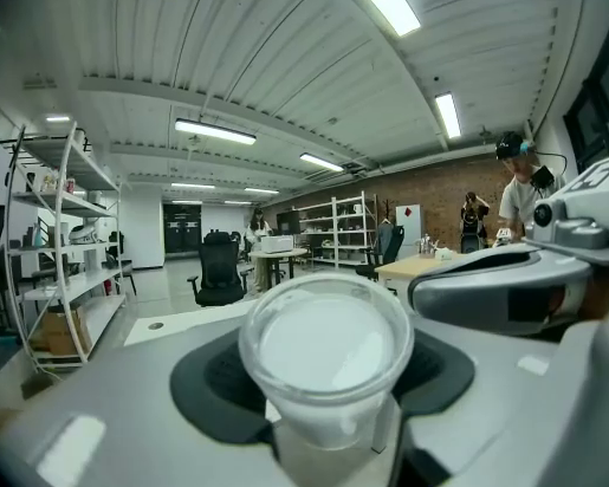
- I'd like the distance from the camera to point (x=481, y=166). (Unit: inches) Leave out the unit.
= 70.7
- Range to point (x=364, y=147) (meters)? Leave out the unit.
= 2.547
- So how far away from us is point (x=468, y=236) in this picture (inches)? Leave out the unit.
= 62.3
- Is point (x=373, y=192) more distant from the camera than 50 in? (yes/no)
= yes
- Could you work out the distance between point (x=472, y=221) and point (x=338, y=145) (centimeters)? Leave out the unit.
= 216.4
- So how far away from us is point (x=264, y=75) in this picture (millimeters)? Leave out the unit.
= 1171
